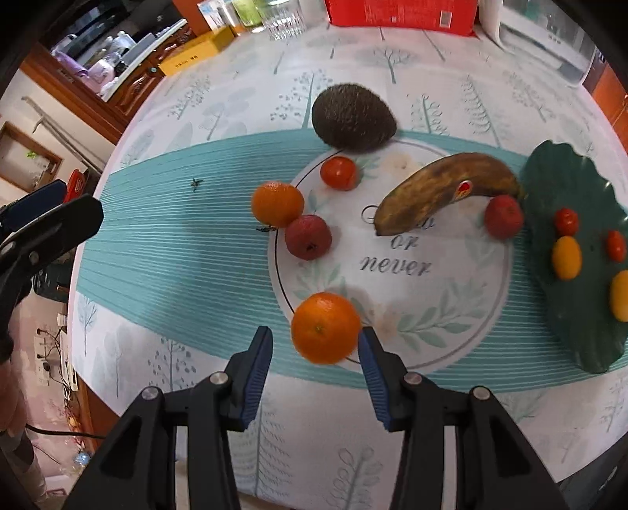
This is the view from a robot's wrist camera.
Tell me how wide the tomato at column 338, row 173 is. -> Approximately 3.2 cm.
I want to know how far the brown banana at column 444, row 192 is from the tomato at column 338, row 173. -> It comes to 8.0 cm.
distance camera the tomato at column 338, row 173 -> Close to 17.2 cm.
